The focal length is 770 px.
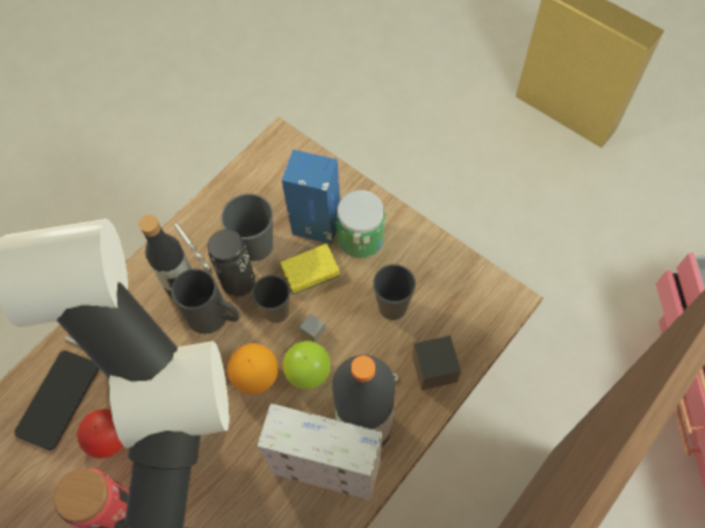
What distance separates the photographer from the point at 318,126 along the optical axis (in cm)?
239.9

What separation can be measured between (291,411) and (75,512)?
338 mm

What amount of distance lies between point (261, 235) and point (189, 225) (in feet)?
0.672

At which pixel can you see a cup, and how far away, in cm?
[394, 289], 135.7 cm

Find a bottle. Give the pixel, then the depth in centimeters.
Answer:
(364,394), 102.2 centimeters

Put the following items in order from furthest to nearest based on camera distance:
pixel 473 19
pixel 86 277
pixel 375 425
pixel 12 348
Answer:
pixel 473 19, pixel 12 348, pixel 375 425, pixel 86 277

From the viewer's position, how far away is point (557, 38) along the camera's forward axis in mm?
2122

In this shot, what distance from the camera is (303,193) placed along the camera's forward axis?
1282 millimetres

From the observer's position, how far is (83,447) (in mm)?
1214

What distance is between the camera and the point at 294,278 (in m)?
1.368

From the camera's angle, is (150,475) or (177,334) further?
(177,334)

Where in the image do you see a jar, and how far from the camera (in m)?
(360, 224), 1.318 m

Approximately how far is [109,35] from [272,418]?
192.9 cm

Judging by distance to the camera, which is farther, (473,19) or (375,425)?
(473,19)

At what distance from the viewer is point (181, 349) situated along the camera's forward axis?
0.831 meters

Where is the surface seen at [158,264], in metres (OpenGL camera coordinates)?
(-0.316, 0.000, -1.255)

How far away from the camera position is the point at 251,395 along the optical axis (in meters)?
1.303

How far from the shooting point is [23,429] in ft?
4.191

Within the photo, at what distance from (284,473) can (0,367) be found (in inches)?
47.61

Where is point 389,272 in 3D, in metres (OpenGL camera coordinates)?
(0.062, -0.014, -1.306)
